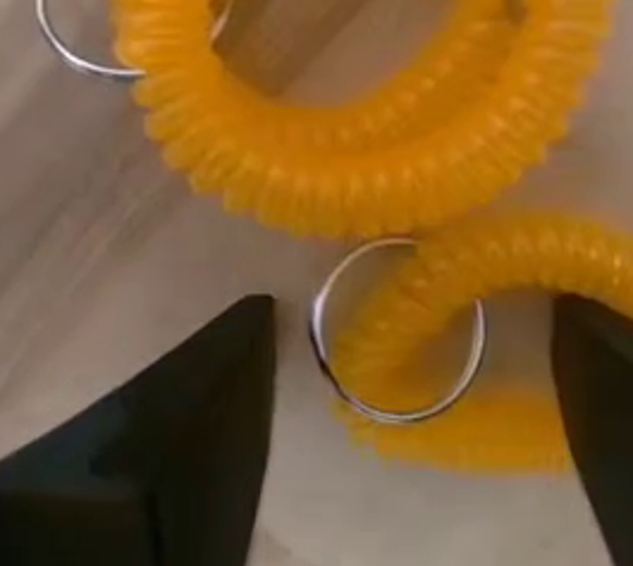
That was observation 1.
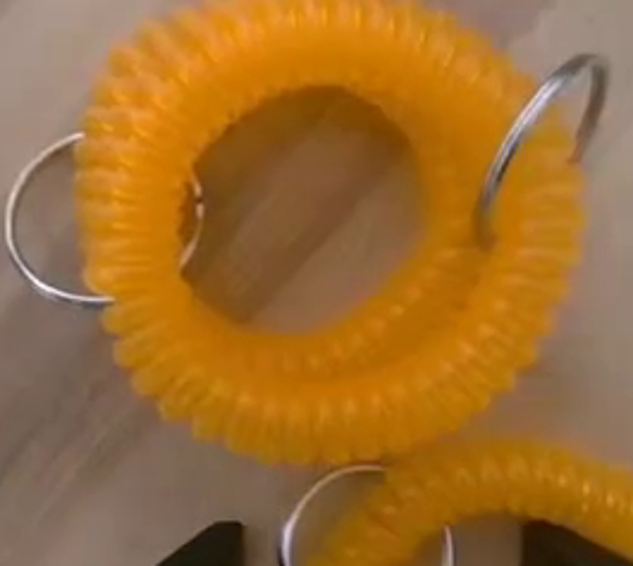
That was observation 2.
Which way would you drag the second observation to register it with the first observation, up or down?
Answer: up
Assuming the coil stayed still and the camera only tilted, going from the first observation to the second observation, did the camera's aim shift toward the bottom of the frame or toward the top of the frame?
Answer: toward the top of the frame
